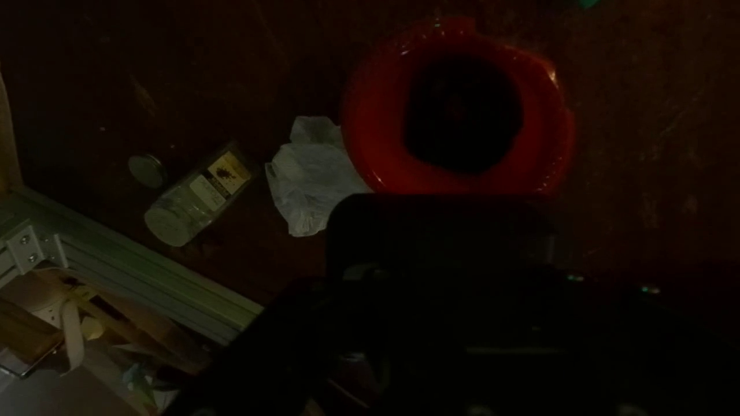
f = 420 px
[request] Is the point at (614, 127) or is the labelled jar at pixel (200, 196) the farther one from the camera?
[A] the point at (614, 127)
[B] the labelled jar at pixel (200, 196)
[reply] [B] the labelled jar at pixel (200, 196)
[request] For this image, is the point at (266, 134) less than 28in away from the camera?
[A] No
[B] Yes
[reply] [B] Yes
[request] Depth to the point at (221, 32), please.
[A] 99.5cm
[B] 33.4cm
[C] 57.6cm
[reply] [B] 33.4cm
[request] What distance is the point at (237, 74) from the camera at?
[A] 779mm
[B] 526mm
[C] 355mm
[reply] [C] 355mm
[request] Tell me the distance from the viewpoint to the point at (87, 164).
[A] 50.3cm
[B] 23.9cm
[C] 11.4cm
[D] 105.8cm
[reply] [A] 50.3cm
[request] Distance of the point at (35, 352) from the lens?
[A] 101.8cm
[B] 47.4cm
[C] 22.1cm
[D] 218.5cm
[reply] [B] 47.4cm
